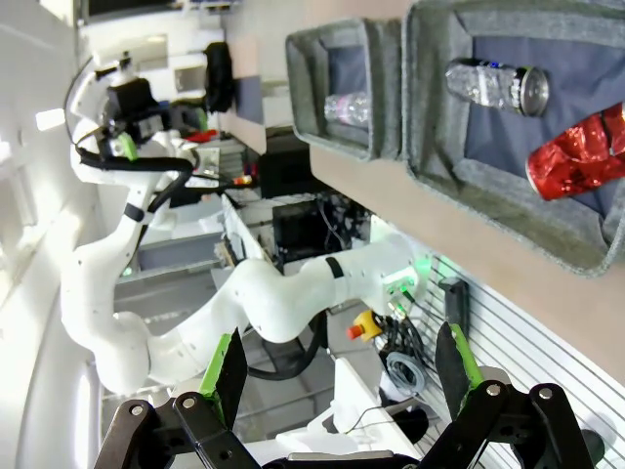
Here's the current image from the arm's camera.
* **d(the bottle at <348, 105>, pixel <363, 223>):** 2.00m
* **range to the bottle at <348, 105>:** 0.56m
* **pixel <16, 127> distance to camera:** 2.31m
* **farther item, pixel <394, 279> vs pixel <35, 120>:** pixel <35, 120>
* **depth of pixel <363, 223>:** 2.53m
